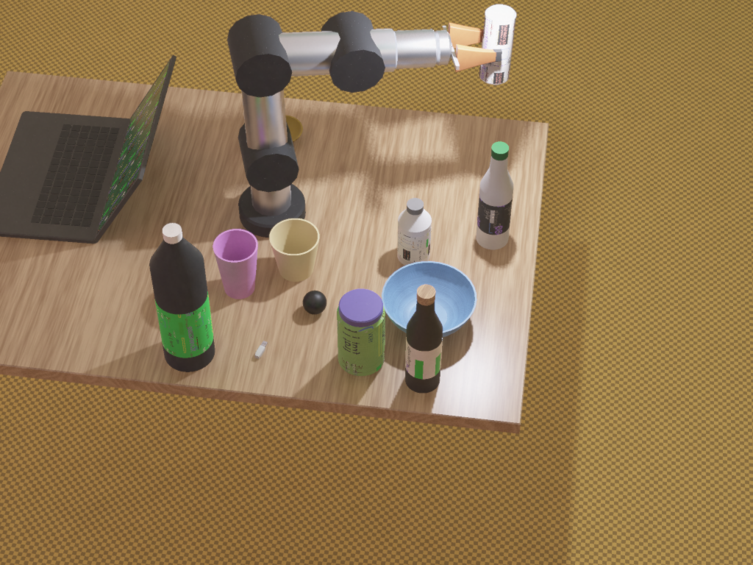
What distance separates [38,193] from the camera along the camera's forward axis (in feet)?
9.43

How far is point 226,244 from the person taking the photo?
105.99 inches

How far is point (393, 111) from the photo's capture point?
3.04 meters

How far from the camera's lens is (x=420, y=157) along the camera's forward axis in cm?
295.6

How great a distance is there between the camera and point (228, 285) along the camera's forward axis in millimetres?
2696

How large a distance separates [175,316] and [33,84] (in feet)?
2.72

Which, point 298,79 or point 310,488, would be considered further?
point 298,79

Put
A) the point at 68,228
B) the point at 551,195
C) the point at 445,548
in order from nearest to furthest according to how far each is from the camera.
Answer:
1. the point at 68,228
2. the point at 445,548
3. the point at 551,195

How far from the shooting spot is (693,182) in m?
3.93

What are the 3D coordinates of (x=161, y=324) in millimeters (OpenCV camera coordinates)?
(-358, 69, 2544)

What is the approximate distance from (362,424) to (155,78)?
1288 millimetres

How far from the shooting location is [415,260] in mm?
2757

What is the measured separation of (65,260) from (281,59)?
1.935 feet

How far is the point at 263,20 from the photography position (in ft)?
8.37

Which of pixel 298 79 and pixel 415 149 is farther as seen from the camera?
pixel 298 79

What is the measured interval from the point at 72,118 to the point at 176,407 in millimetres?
769

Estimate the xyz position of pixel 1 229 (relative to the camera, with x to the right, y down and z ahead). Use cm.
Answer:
(-68.9, -9.7, 281.3)
